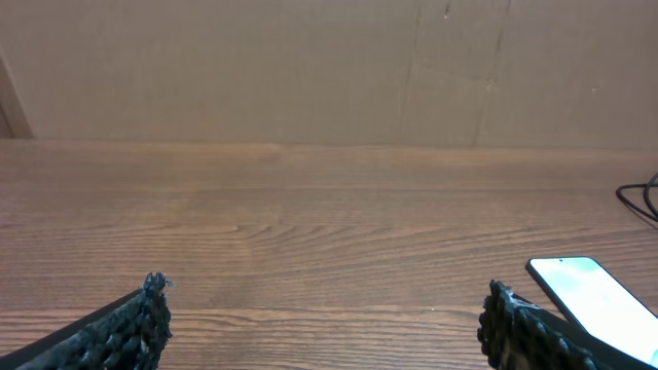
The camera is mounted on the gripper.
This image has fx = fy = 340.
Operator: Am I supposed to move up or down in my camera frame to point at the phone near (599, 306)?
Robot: Down
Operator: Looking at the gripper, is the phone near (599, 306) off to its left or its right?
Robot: Right
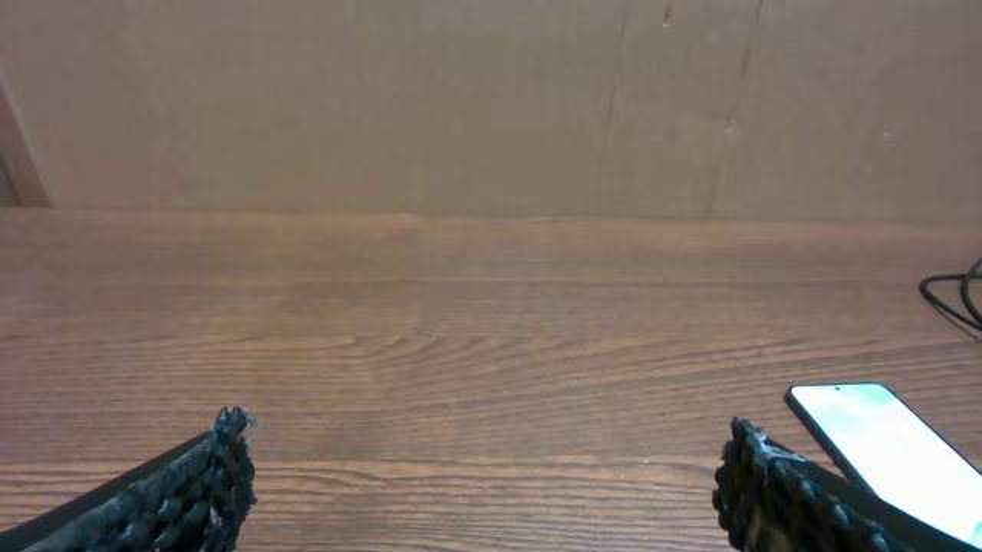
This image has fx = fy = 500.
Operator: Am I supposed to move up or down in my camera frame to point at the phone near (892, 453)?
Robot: Down
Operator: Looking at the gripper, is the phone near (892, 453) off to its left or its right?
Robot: Right
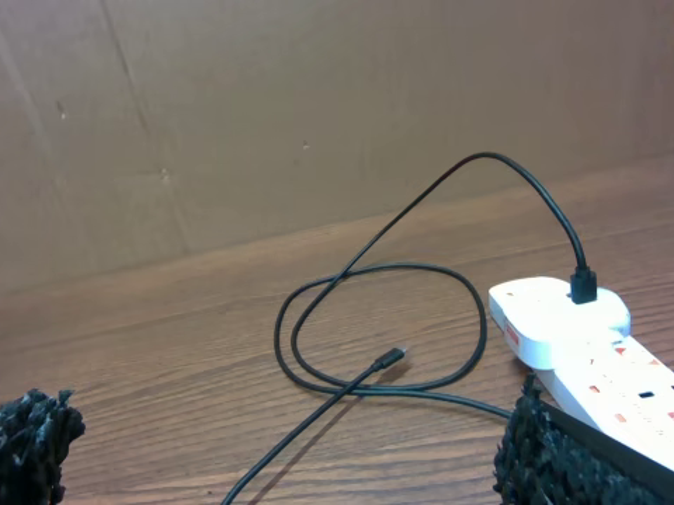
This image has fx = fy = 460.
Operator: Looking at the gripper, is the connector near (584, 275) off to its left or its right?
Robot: Right
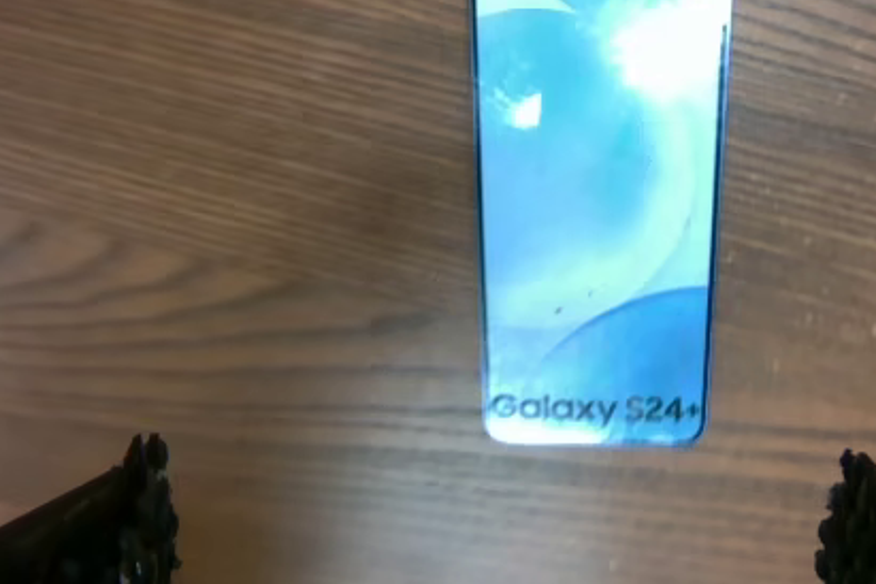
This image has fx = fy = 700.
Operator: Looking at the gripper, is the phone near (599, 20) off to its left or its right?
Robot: Right
